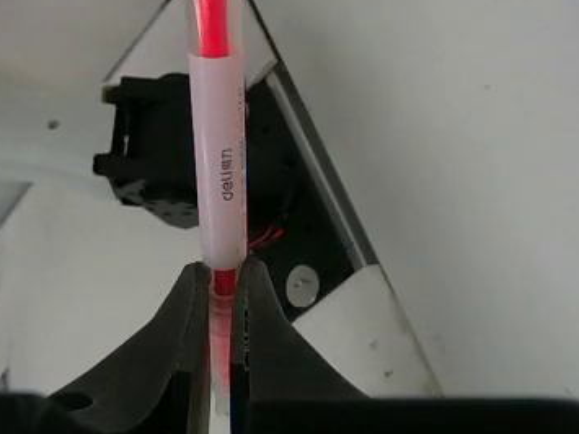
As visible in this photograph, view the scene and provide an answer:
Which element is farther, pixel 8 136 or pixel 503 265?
pixel 8 136

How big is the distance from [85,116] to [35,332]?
0.45m

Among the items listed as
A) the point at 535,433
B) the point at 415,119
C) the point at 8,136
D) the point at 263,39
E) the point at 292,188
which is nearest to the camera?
the point at 535,433

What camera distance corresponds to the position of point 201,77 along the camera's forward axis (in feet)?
0.38

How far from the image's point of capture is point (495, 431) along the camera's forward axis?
0.03 metres

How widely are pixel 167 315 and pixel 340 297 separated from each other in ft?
1.09

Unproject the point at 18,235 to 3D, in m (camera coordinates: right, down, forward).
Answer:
(-0.365, 0.025, 0.848)

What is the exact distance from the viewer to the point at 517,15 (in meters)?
0.39

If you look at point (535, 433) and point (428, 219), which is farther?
point (428, 219)

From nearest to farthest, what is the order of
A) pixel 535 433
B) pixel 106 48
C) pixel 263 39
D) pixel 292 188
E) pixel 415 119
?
1. pixel 535 433
2. pixel 415 119
3. pixel 292 188
4. pixel 263 39
5. pixel 106 48

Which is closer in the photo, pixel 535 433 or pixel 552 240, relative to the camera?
pixel 535 433

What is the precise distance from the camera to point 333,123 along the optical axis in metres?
0.47

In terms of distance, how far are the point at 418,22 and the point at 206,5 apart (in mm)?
356

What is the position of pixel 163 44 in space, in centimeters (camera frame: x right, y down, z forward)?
(-13.4, -18.4, 67.6)

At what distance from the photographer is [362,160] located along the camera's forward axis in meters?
0.45

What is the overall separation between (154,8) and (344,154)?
372 millimetres

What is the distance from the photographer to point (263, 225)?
47.7 centimetres

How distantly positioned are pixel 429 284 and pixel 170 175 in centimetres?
16.7

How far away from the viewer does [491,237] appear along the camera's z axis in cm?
36.7

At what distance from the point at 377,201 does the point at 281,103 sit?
5.23 inches

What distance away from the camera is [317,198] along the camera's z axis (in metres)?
0.46

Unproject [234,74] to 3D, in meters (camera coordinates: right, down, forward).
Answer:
(-0.010, -0.026, 0.118)

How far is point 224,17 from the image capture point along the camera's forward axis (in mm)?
112
